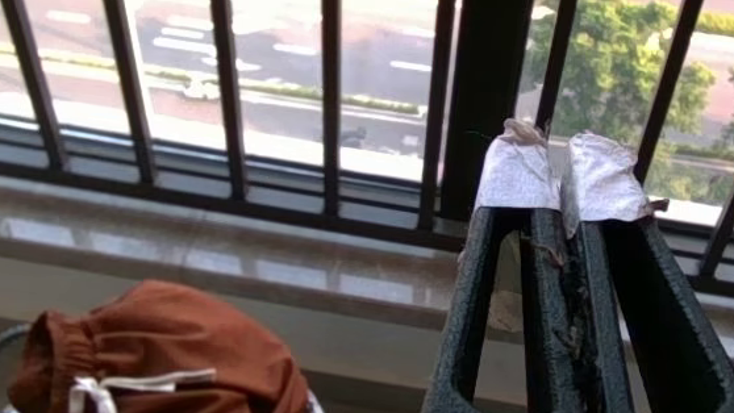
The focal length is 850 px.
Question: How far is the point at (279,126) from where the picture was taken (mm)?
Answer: about 1160 mm

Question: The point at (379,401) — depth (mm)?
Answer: about 1326 mm

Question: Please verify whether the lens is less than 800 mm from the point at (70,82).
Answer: nope

